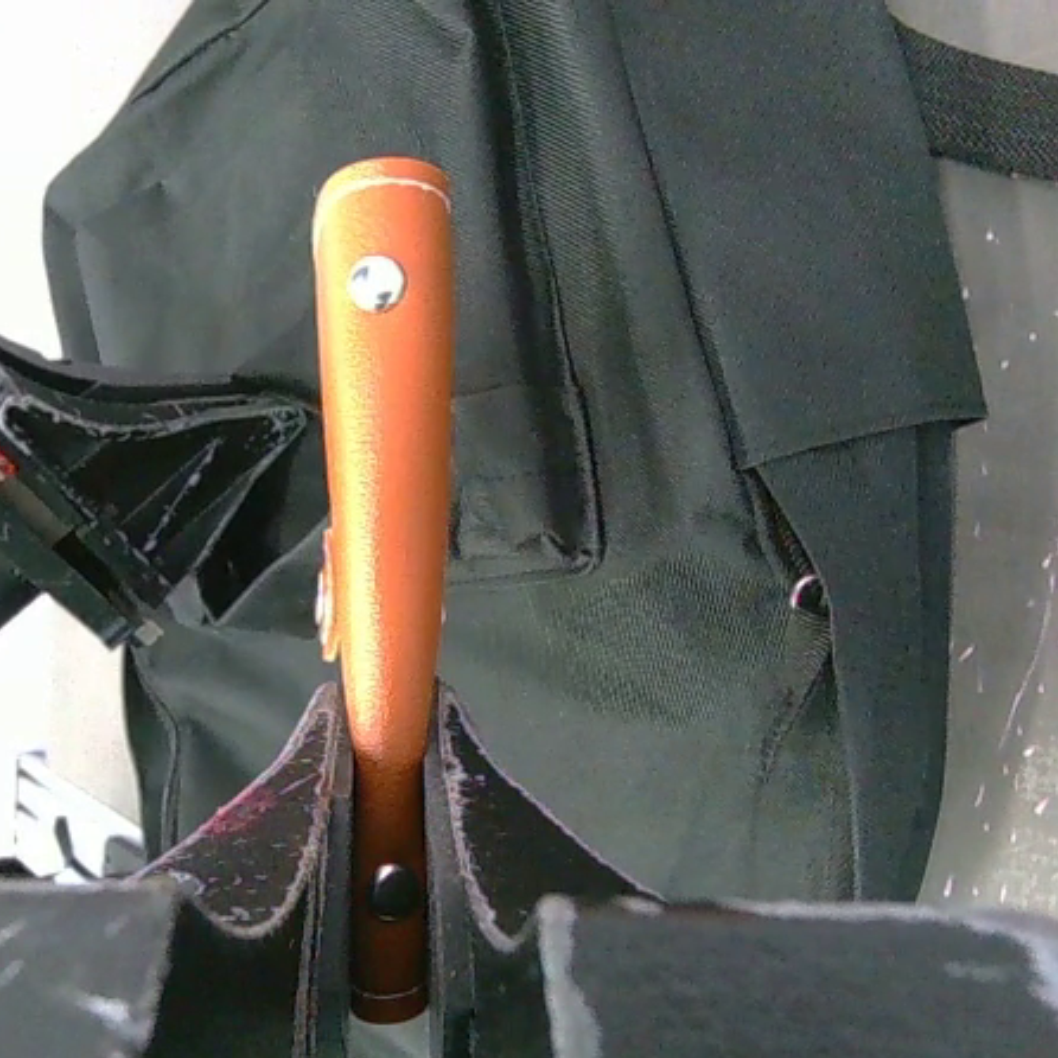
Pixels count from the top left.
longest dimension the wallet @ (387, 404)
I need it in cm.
10.7 cm
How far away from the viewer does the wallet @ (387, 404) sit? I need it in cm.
11.2 cm
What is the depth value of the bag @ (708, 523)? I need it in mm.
227 mm
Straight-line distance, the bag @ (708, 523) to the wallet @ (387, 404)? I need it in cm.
13.7 cm
